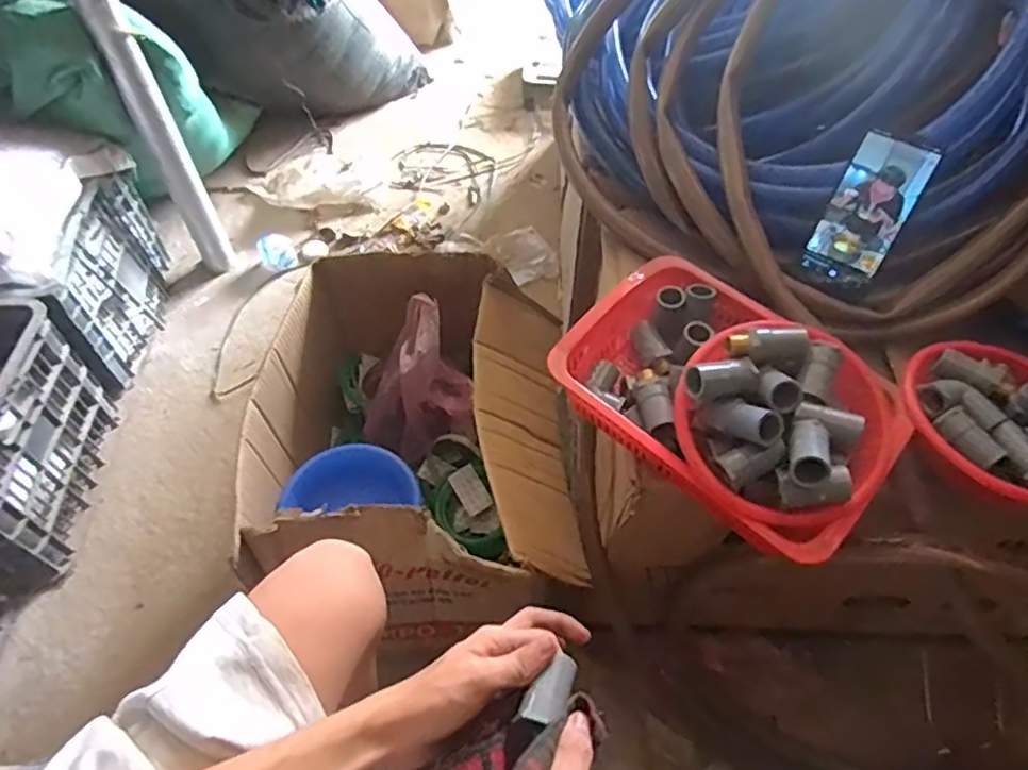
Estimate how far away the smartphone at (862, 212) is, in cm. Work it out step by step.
Edge pixels: (905, 140), (825, 286)
True span across the line of sight ≈ 16.5 cm
Apparent span = sqrt((905 - 825)^2 + (286 - 140)^2) = 166 px
Focal length ≈ 670 px
Distance = focal length * true span / apparent span = 670 * 16.5 / 166 = 66.6 cm
